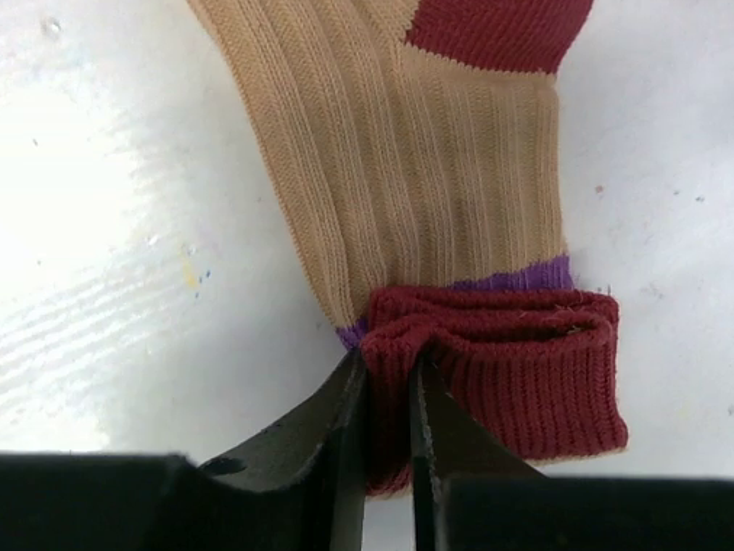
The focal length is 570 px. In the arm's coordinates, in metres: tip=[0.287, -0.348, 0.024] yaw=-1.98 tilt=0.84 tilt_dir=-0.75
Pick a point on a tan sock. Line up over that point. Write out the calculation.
Tan sock: pixel (393, 67)
Where the gripper would land: (393, 364)
Offset right in the image ≈ 0.000 m
Offset up in the image ≈ 0.075 m
Image right, in the arm's axes = (cos(yaw), sin(yaw)) = (cos(-1.98), sin(-1.98)) = (-0.398, -0.917)
Image up, in the arm's axes = (-sin(yaw), cos(yaw)) = (0.917, -0.398)
Move = offset right · image right + offset up · image up = 0.000 · (-0.398, -0.917) + 0.075 · (0.917, -0.398) = (0.069, -0.030) m
New position = tip + move = (0.287, -0.348) + (0.069, -0.030) = (0.356, -0.378) m
Length of the move = √(0.069² + (-0.030)²) = 0.075 m
Lined up before the move (within 0.02 m)? 0.075 ≥ 0.02, so no
